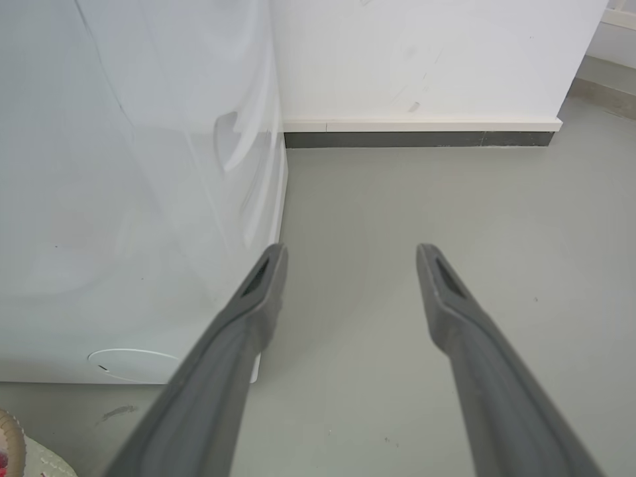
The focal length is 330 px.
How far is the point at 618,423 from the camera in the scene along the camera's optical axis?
37.5 centimetres

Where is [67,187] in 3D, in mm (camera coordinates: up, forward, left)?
(28, 187, 138)

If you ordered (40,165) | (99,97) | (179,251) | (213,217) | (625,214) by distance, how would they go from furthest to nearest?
(625,214), (213,217), (179,251), (40,165), (99,97)

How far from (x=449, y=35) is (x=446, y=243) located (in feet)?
1.38

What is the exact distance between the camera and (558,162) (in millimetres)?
756

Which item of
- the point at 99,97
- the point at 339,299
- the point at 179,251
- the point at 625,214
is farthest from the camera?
the point at 625,214

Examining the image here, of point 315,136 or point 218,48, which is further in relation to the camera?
point 315,136

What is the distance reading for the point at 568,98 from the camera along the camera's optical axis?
980 mm

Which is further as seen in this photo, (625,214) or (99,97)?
(625,214)

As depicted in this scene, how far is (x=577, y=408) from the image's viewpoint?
0.39 m

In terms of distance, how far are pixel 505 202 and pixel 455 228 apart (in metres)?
0.15

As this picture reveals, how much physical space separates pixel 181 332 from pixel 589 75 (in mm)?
1374

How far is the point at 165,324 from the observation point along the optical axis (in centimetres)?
30.5

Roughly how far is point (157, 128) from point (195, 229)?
3.04 inches

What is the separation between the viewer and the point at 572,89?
990 mm

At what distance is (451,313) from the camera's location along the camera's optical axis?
82 millimetres

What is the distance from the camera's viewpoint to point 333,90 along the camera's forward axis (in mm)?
735

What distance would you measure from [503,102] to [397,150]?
0.27 metres

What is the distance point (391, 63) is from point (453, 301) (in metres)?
0.72

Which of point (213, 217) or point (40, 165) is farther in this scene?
point (213, 217)

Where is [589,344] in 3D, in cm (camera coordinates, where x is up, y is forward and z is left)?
(-15.9, 44.8, -40.5)

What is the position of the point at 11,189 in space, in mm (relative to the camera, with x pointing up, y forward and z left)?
(27, 188, 170)

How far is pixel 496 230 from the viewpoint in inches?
24.28
